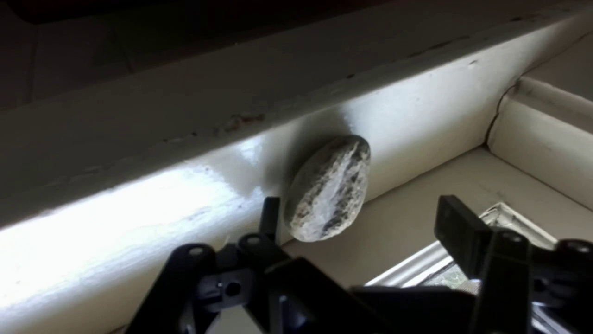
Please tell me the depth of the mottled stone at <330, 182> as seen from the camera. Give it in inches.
Close to 5.8in.
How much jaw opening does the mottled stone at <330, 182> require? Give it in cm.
I'd estimate 3.4cm.
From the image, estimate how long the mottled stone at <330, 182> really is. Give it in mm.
Around 55mm, longest side.
